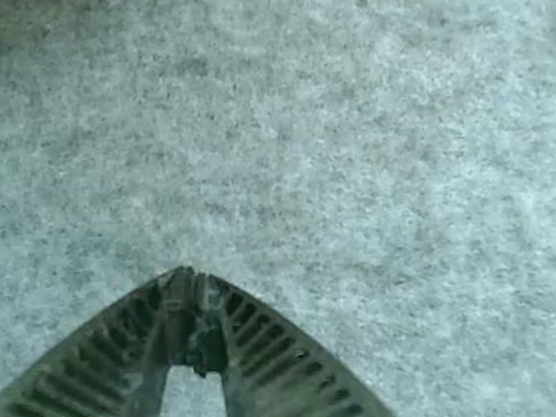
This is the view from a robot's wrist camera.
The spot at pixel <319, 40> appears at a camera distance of 17.3 cm.
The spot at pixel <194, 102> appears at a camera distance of 16.4 cm.
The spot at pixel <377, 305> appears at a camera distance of 15.6 cm.
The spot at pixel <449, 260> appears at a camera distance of 16.1 cm.
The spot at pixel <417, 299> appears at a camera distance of 15.7 cm.
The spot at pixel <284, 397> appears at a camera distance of 9.4 cm.
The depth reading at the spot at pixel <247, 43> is 17.1 cm.
